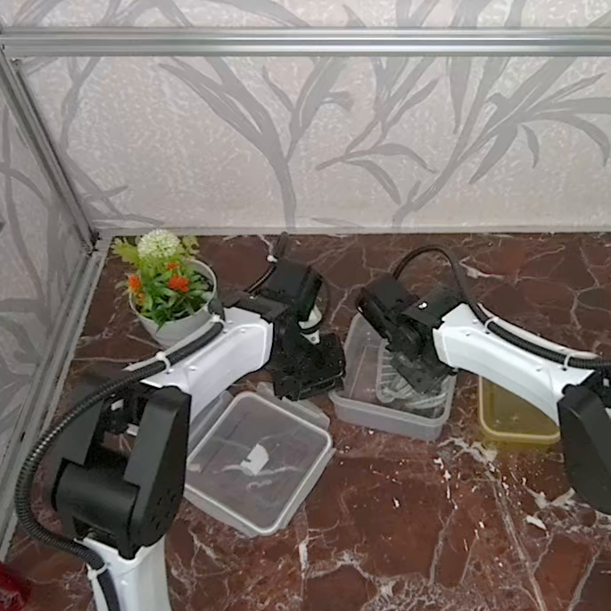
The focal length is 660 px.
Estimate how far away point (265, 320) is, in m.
0.687
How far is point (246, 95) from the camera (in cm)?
105.1
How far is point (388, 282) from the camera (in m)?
0.820
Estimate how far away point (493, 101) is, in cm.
106.7
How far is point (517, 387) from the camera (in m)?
0.651
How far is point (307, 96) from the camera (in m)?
1.059
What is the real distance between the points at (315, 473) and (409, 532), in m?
0.151
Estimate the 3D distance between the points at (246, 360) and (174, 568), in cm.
36.5
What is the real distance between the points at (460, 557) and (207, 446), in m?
0.387
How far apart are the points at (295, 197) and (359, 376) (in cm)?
37.6
